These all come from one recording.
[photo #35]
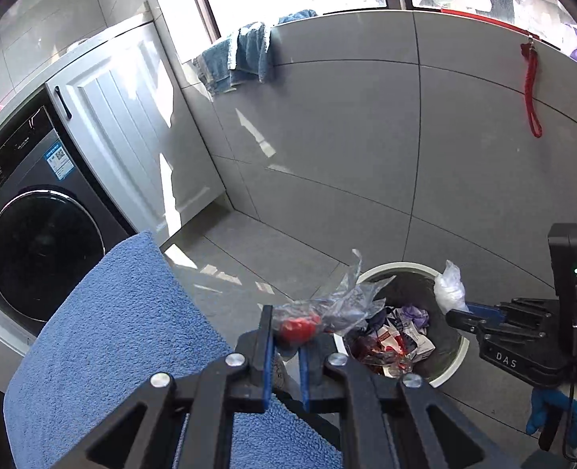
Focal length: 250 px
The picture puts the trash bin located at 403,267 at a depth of 42.8 cm.
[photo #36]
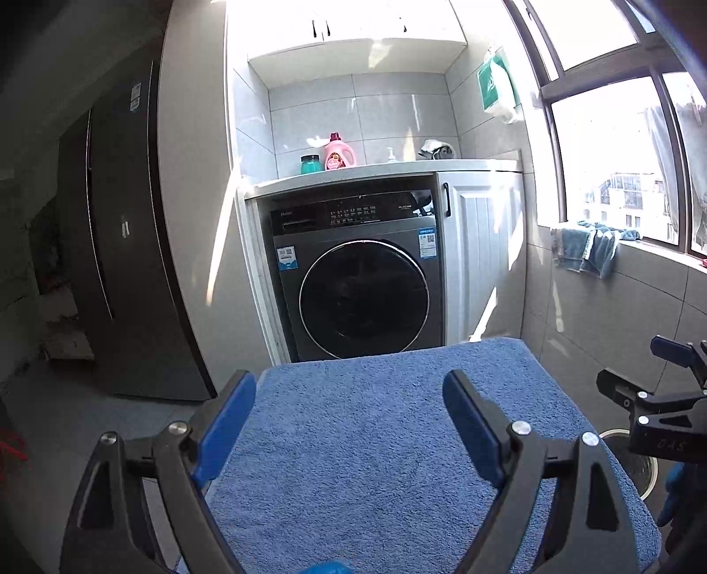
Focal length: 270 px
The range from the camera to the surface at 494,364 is 48.1 cm.
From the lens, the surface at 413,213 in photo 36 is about 90.8 cm away.
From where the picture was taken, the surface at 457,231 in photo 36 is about 95.4 cm away.
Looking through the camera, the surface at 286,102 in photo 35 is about 47.5 cm away.
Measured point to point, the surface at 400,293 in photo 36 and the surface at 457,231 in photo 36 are 32.8 cm apart.
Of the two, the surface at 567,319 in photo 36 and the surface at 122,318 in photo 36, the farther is the surface at 122,318 in photo 36.
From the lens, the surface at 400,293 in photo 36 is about 97.1 cm away.
